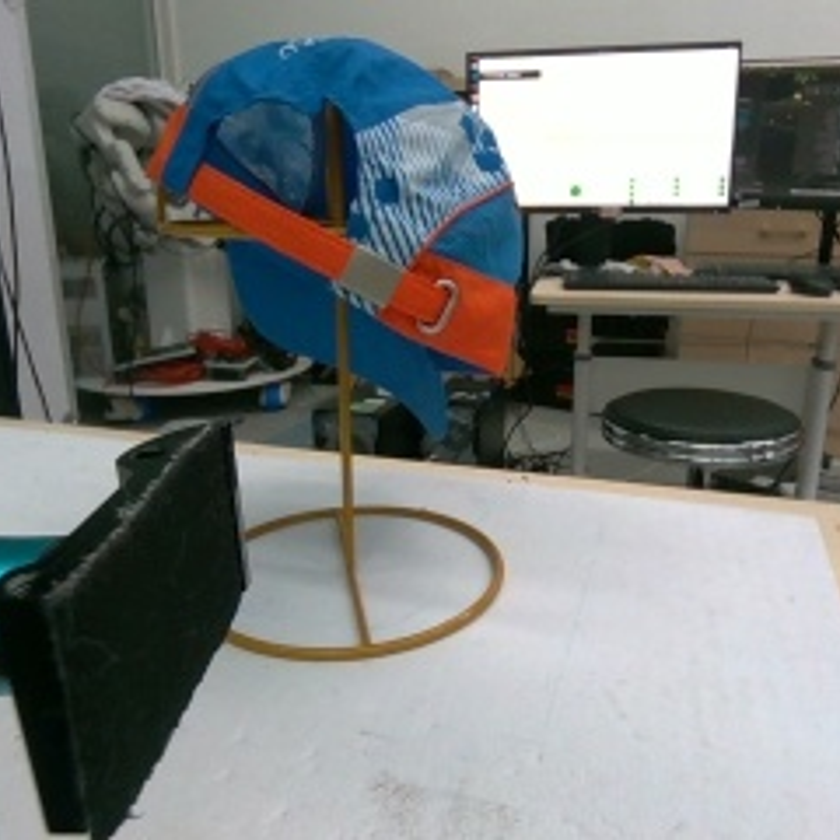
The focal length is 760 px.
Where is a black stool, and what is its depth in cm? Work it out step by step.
Pixel: (726, 432)
Edge pixels: (602, 427), (801, 447)
Size in pixels = √((801 − 602)² + (447 − 427)²) = 200 px
Physical size ≈ 30.4 cm
Depth = focal length × physical size / size in pixels = 760 × 30.4 / 200 = 115.5 cm
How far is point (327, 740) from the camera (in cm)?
27.4
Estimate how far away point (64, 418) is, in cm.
255.0
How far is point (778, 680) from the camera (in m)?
0.31
